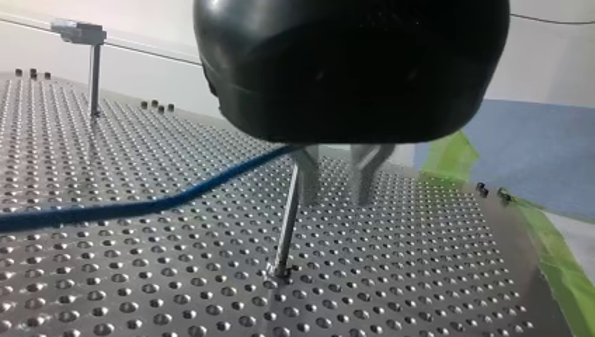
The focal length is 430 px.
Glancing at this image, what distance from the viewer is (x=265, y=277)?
0.920 ft

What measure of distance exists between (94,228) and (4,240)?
52 millimetres

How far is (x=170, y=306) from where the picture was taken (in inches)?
9.27

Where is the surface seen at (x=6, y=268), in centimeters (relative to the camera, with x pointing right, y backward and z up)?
(-16.5, -23.7, -4.8)

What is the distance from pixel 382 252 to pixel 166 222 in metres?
0.174

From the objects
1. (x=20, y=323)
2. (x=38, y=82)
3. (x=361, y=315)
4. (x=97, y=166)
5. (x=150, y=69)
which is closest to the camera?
(x=20, y=323)

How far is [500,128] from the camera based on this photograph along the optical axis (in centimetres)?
90.0

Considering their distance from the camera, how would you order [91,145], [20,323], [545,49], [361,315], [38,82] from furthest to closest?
[545,49]
[38,82]
[91,145]
[361,315]
[20,323]

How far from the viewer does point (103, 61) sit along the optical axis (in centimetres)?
121.8

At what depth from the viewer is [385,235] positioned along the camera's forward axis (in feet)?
1.260

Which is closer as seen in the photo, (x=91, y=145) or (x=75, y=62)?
(x=91, y=145)

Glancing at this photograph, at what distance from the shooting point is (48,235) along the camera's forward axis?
278mm

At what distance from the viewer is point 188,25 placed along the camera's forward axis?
4.461ft

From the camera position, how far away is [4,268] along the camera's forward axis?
0.237 m

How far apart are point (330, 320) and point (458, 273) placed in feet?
0.464

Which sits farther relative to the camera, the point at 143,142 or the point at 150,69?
the point at 150,69

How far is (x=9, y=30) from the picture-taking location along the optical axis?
127.9 centimetres

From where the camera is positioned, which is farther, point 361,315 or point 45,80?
point 45,80

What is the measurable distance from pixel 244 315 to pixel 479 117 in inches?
33.28

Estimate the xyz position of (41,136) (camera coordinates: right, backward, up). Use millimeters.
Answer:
(-274, -450, 47)

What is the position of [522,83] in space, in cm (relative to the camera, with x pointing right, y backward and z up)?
(56.0, -108.8, 25.0)

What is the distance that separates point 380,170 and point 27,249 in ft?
1.439

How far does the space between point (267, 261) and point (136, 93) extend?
1071 millimetres
